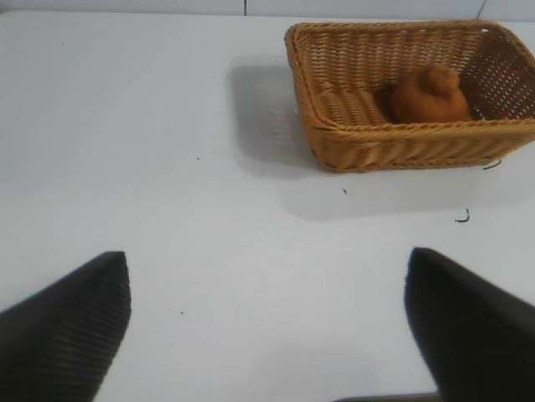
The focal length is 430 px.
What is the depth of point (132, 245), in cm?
40.2
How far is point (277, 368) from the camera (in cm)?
34.6
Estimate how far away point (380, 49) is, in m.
0.526
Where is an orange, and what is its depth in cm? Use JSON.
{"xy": [429, 95], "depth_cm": 48.0}
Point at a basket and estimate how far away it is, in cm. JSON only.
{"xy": [394, 147], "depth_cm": 42.6}
